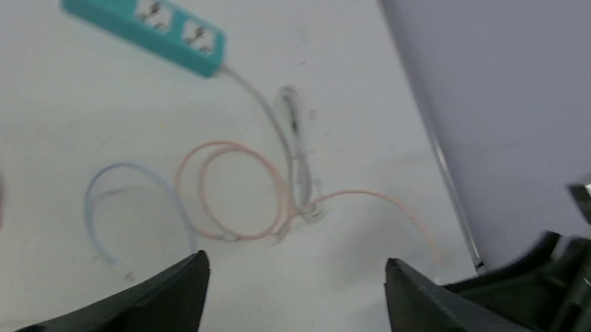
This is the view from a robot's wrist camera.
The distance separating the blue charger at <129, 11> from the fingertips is 36.9 cm.
